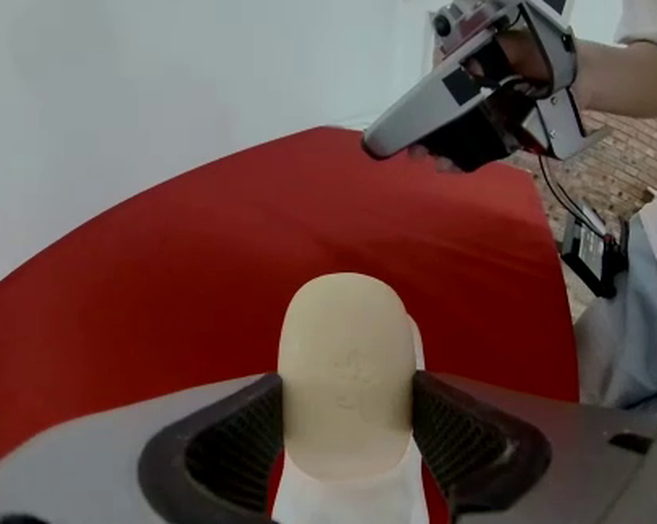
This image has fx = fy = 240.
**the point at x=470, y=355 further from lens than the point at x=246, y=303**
no

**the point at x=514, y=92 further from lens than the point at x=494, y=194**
no

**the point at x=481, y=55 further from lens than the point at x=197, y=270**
no

